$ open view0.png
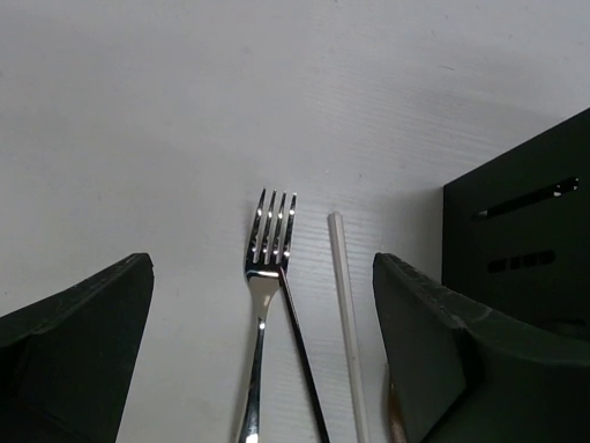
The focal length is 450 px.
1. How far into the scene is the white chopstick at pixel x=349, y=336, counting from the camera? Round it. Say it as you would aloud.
Eleven inches
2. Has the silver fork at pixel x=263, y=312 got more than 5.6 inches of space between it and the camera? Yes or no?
Yes
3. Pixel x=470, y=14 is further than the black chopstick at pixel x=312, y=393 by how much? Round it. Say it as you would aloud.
Three inches
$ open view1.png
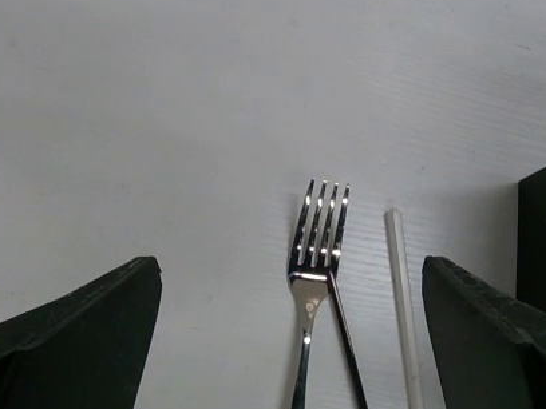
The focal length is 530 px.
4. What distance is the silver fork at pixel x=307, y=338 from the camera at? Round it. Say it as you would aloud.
Ten inches
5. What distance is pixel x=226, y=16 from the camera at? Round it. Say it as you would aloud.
Twelve inches
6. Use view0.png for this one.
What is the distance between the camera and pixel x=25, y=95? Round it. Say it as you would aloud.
Eleven inches
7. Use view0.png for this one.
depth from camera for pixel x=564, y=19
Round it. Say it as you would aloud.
Fifteen inches
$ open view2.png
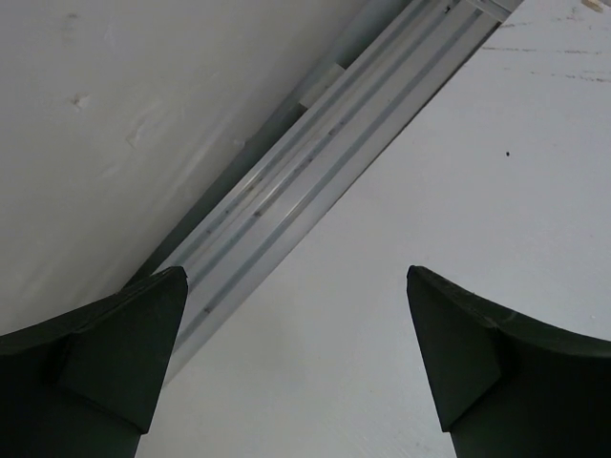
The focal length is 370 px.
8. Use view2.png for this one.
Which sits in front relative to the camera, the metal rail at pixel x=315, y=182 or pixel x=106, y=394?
Pixel x=106, y=394
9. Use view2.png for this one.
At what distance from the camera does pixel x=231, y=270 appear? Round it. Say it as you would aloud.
Fifteen inches
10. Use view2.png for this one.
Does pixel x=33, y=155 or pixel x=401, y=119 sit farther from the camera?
Pixel x=401, y=119
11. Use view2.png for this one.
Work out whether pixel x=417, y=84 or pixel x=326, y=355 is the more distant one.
Pixel x=417, y=84
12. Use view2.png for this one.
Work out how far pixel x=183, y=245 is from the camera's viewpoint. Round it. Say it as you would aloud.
Sixteen inches
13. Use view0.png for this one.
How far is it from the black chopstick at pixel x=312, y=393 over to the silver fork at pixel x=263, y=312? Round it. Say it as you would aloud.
Two inches
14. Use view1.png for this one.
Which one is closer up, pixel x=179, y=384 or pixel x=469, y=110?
Pixel x=179, y=384
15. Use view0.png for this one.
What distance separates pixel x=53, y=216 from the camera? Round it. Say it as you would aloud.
Ten inches
